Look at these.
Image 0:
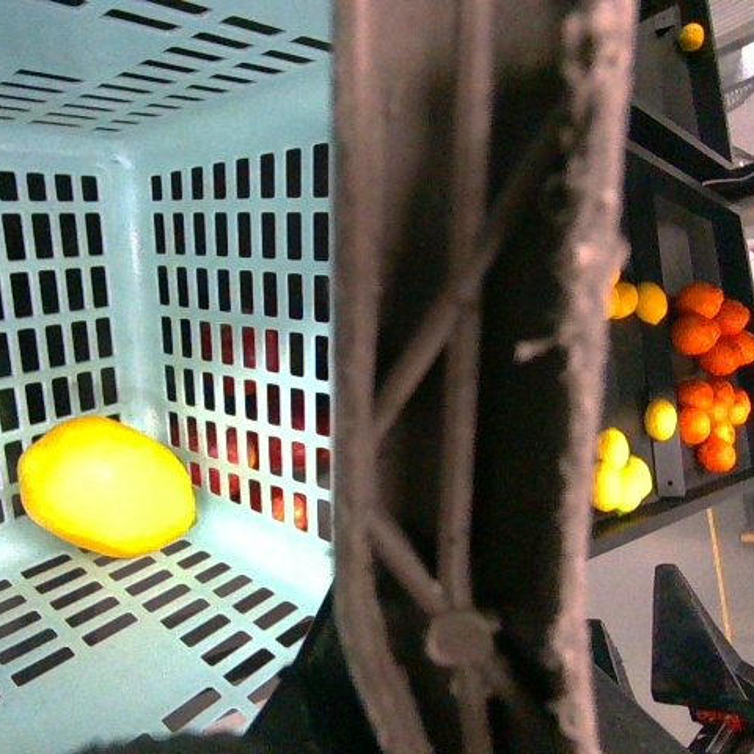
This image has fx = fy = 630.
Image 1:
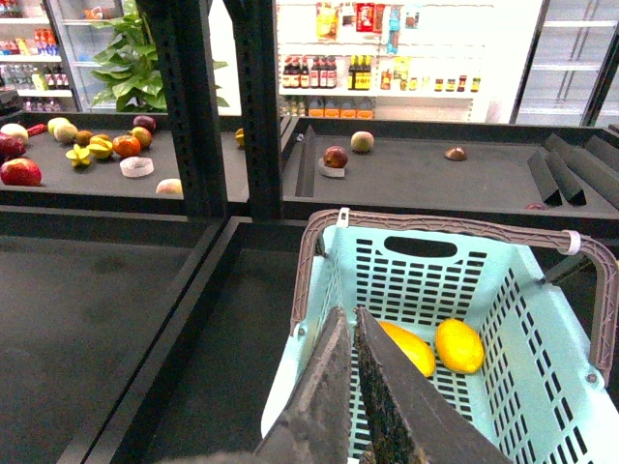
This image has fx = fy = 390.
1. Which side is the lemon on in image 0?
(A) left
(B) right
A
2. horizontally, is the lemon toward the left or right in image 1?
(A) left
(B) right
B
